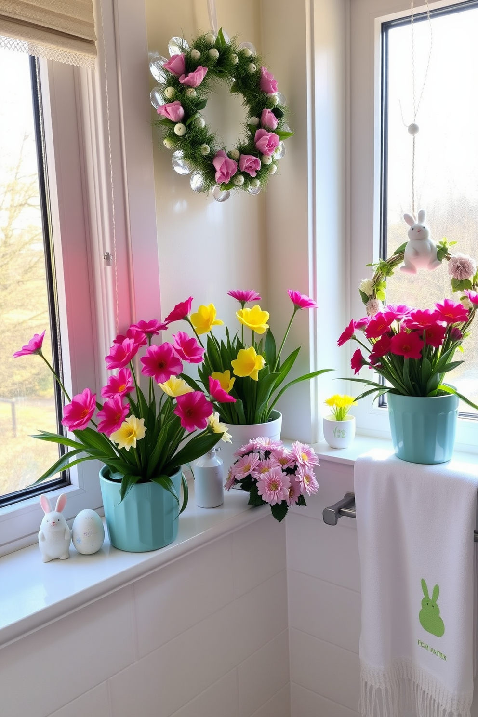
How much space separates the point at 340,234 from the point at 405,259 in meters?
0.33

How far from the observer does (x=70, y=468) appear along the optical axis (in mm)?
1242

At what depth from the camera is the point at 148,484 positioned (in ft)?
3.43

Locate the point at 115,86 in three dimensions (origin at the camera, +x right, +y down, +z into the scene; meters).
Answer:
(-0.24, -0.53, 1.13)

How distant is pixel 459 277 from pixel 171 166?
0.65 meters

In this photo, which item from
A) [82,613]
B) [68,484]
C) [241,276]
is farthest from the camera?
[241,276]

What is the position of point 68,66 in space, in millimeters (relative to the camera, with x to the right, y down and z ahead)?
(-327, -560, 1120)

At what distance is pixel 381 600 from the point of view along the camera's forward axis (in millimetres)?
1238

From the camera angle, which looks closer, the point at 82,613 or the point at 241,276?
the point at 82,613

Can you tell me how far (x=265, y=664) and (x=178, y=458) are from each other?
697 mm

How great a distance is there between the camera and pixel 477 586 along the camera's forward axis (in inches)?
47.1

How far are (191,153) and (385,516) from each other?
0.85 m

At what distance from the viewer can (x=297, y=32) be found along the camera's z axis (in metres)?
1.37

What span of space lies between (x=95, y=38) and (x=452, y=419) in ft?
3.26

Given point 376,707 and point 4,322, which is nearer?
point 4,322

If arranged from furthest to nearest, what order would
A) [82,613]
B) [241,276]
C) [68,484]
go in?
[241,276] → [68,484] → [82,613]

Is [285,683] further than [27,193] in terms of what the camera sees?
Yes

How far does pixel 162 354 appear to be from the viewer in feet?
3.30

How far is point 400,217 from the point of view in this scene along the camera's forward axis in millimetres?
1468

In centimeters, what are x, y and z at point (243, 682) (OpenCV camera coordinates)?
(1, 77, 138)

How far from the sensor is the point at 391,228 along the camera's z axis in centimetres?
149

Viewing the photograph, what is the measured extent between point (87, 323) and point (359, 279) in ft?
2.39

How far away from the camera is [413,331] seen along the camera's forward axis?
112 cm
